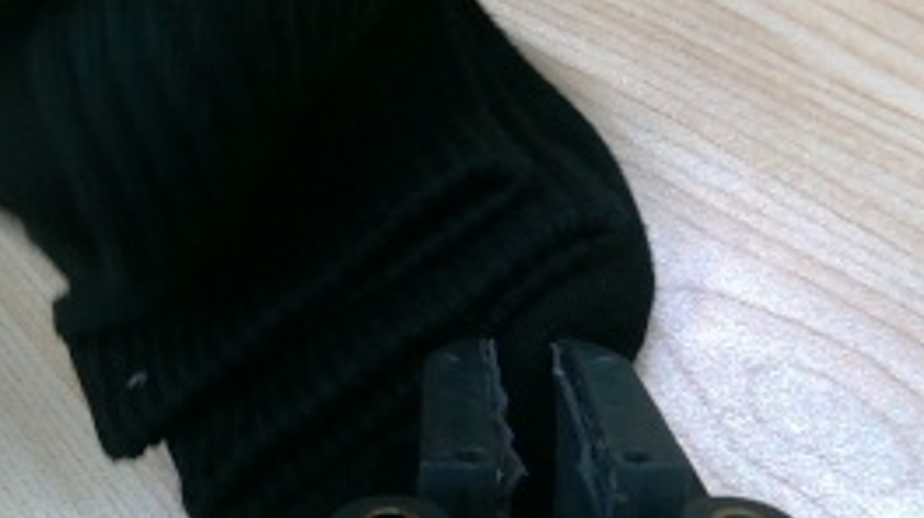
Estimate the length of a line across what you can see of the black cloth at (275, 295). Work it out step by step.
True span ~ 8.3 cm
Opposite edges: (88, 395), (589, 130)
Span in pixels = sqrt((589 - 88)**2 + (395 - 130)**2) = 567 px
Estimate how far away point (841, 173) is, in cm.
11.6
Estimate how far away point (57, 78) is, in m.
0.071
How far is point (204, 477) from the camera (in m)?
0.100
